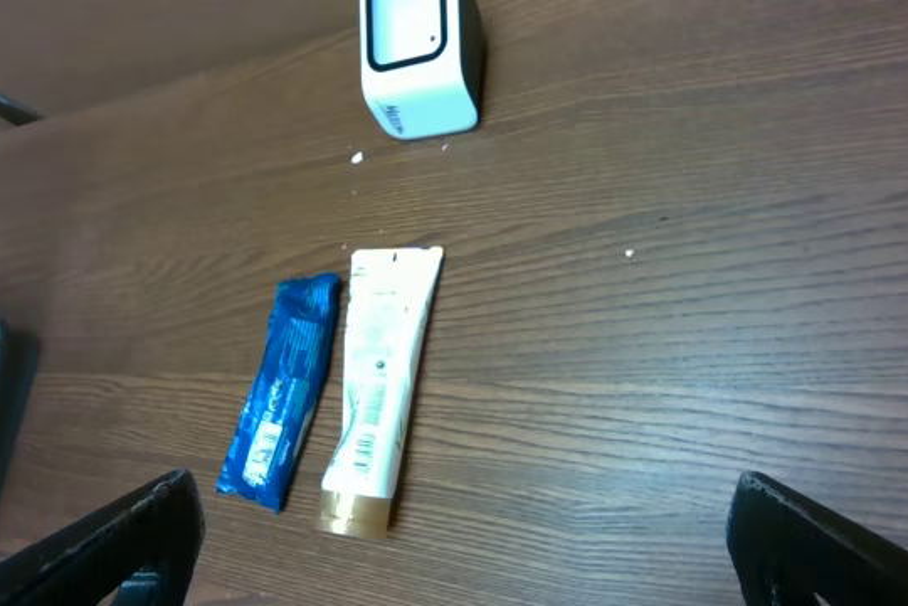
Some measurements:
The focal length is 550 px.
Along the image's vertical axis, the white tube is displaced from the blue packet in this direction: up.
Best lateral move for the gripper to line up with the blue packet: left.
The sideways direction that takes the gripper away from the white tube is right.
